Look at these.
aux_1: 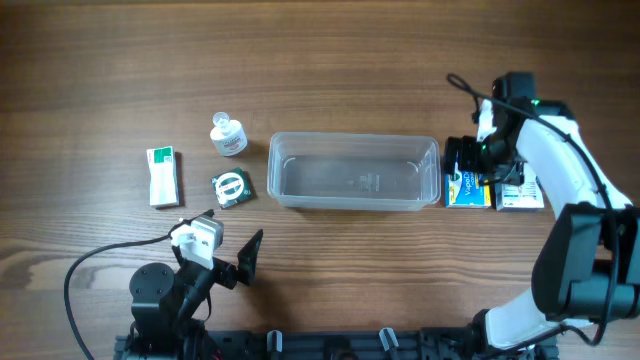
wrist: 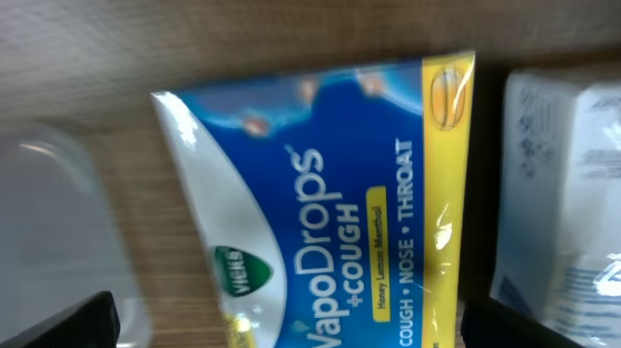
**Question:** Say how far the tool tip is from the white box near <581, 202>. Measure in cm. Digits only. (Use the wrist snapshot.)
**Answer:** 7.8

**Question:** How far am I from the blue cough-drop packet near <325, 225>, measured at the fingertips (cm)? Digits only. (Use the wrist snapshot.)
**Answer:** 2.5

